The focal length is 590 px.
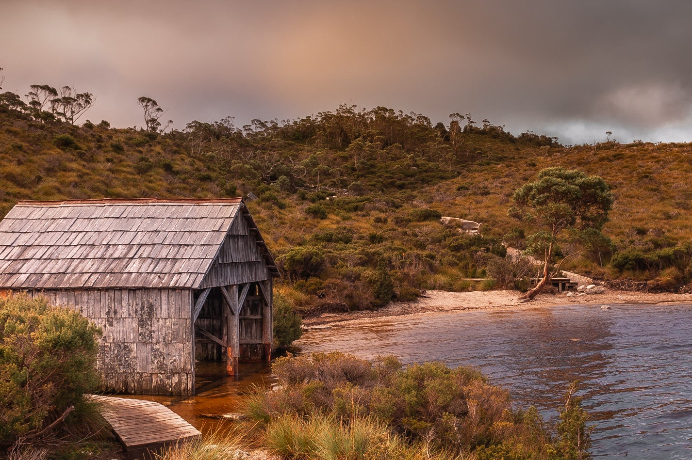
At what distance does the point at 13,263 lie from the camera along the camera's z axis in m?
15.9

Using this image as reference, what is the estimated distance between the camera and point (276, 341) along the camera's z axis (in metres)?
19.8

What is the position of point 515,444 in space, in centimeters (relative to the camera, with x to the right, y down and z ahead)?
(260, 330, 871)

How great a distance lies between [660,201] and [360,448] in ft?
166

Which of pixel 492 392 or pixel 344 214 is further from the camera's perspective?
pixel 344 214

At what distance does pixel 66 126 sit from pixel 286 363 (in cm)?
5389

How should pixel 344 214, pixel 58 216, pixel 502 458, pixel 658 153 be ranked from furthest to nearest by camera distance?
pixel 658 153, pixel 344 214, pixel 58 216, pixel 502 458

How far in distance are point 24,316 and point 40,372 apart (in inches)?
59.5

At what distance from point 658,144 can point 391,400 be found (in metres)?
77.8

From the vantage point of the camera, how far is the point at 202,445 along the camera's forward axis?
8.27m

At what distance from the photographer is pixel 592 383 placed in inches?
554

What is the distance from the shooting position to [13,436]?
858cm

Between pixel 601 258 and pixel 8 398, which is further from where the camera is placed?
pixel 601 258

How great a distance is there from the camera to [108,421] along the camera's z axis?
10.5 meters

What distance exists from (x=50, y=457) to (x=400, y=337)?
566 inches

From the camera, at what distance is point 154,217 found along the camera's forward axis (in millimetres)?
16629

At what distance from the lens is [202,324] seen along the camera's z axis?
64.5ft

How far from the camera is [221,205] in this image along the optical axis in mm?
16561

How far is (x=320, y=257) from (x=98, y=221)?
48.0 ft

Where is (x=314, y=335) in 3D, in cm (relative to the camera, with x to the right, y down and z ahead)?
(-113, 410, 2312)

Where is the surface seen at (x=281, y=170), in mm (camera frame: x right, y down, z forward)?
(-6921, -6596, 68426)

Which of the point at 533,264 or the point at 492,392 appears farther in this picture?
the point at 533,264

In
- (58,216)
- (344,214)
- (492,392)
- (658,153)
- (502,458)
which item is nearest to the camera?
(502,458)
